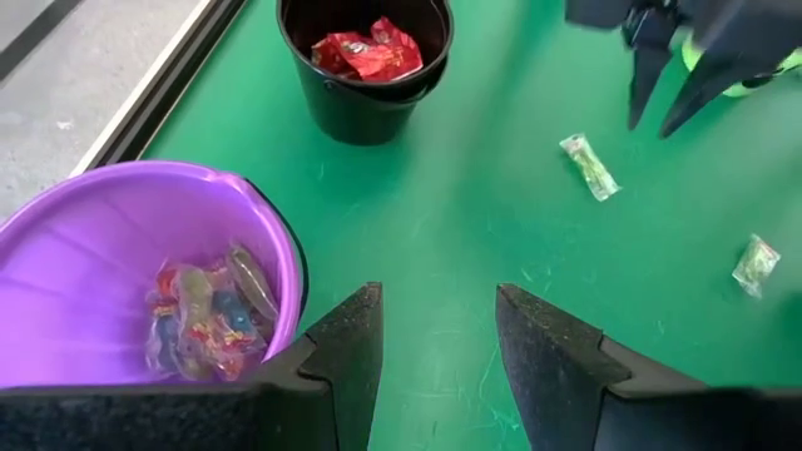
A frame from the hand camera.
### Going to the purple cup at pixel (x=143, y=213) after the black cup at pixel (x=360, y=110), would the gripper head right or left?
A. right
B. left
B.

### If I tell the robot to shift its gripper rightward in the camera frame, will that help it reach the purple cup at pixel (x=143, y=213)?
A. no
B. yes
A.

